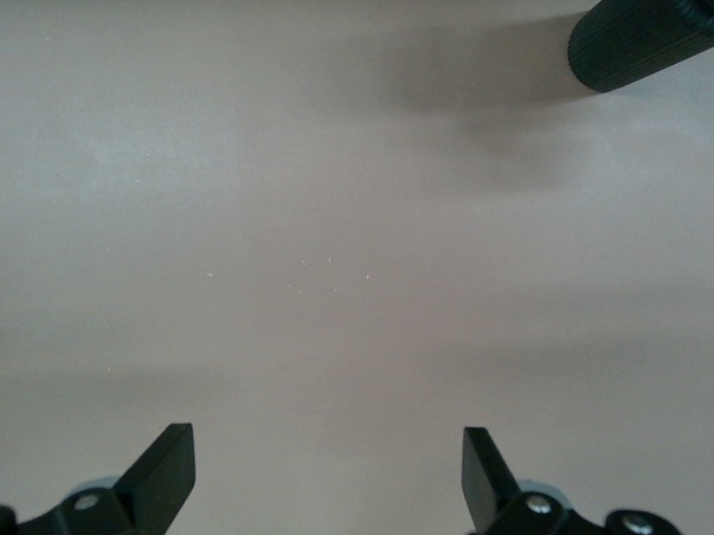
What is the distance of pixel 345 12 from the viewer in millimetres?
533

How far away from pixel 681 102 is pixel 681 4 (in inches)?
8.69

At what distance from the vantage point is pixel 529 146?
1.814ft

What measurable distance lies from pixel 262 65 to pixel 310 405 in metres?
0.430

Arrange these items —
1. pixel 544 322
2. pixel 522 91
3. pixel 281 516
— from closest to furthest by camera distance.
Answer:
1. pixel 522 91
2. pixel 544 322
3. pixel 281 516

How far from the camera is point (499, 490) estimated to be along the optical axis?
0.113 meters

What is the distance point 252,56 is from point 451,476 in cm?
59.7

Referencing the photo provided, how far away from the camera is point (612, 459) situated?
0.613m

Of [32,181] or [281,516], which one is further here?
[281,516]

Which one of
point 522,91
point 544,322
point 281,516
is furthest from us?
point 281,516

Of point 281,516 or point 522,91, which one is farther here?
point 281,516

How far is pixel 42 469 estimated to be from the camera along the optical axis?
62.6cm

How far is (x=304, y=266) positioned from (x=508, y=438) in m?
0.357

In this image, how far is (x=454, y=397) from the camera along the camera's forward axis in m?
0.602

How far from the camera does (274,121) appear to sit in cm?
55.3

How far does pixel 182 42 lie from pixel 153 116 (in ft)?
0.308

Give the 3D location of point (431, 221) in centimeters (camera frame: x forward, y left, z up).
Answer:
(56.8, -9.3, 5.6)

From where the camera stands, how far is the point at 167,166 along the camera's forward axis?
56.2 centimetres

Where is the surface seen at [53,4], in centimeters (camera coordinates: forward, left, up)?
(53.6, 35.2, 30.6)

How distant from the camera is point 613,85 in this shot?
0.518 metres

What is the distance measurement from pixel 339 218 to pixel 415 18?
250 millimetres

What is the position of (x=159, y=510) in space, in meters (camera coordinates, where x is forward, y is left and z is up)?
(0.125, 0.055, -0.067)

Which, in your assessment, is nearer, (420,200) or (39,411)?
(420,200)
